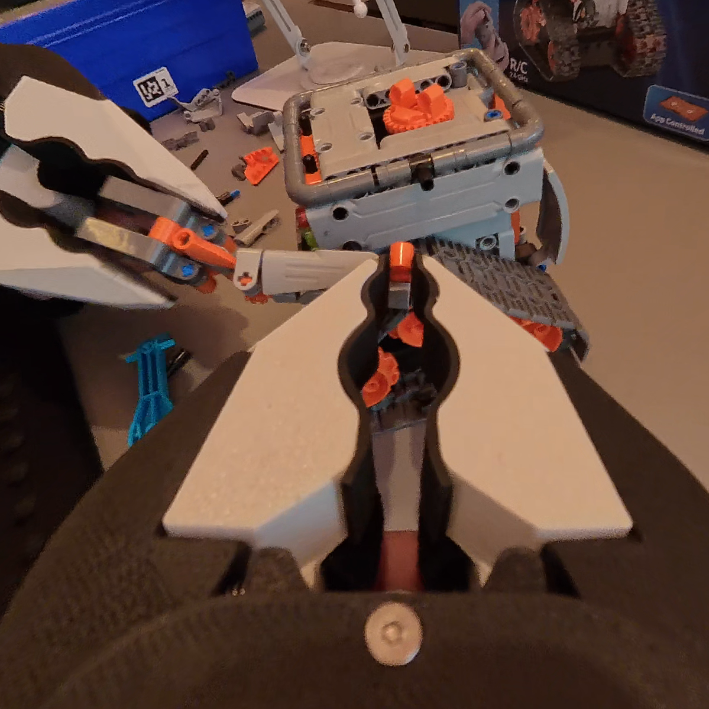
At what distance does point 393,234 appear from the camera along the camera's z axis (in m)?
0.172

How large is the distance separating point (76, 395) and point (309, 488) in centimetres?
26.8

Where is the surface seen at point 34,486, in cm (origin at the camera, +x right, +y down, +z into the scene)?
(-14.2, 5.7, 23.9)

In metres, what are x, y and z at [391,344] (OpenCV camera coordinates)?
(0.017, -0.006, 0.201)

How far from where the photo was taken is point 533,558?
61mm

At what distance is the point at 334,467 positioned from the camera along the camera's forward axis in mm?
74

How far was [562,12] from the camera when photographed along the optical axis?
0.325 metres

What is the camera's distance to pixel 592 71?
1.086ft

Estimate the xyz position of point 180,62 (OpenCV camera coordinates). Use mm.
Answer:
(-193, -333, 528)

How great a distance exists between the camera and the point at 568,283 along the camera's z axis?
253 millimetres

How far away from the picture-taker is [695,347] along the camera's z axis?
0.694 feet

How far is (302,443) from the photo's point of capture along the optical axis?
7.8 centimetres

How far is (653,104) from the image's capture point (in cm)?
30.3

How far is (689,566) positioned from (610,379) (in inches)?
6.92
